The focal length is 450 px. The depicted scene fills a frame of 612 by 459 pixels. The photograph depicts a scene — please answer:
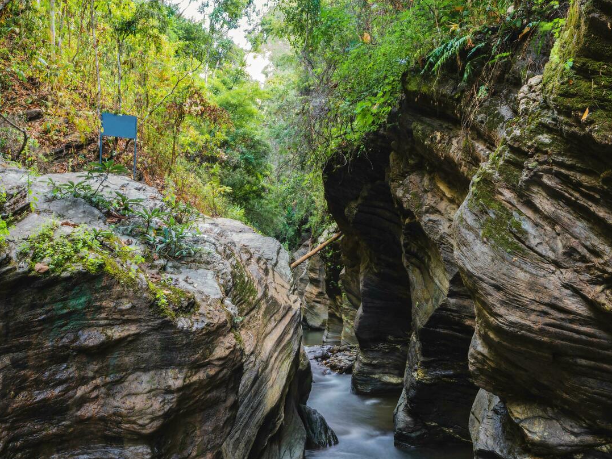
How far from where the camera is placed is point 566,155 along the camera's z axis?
399cm

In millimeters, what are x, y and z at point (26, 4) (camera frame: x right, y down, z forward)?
(-4965, -3989, 7927)

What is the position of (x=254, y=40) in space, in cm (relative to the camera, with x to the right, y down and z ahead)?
(-193, -713, 1696)

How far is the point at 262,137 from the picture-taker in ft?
69.6

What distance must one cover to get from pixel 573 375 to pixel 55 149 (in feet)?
28.4

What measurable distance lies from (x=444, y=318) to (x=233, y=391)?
15.3ft

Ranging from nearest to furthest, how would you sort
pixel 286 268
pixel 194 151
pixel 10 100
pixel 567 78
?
pixel 567 78 → pixel 10 100 → pixel 286 268 → pixel 194 151

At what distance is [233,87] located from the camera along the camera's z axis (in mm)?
20510

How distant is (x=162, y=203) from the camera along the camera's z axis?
252 inches

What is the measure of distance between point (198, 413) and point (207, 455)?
512mm

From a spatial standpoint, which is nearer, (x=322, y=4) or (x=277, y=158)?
(x=322, y=4)

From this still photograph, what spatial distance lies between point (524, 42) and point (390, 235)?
6.49 m

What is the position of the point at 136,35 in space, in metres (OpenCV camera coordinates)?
(-3.69, -4.21, 9.73)

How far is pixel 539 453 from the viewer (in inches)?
188

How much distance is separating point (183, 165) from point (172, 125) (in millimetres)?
1785

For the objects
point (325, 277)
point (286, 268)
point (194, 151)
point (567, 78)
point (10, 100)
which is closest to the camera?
point (567, 78)

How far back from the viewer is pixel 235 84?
21183mm

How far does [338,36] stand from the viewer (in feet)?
34.9

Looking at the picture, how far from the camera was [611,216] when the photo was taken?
149 inches

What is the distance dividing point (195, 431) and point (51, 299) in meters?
1.98

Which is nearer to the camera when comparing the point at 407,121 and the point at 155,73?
the point at 407,121

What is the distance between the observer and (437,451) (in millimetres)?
9256
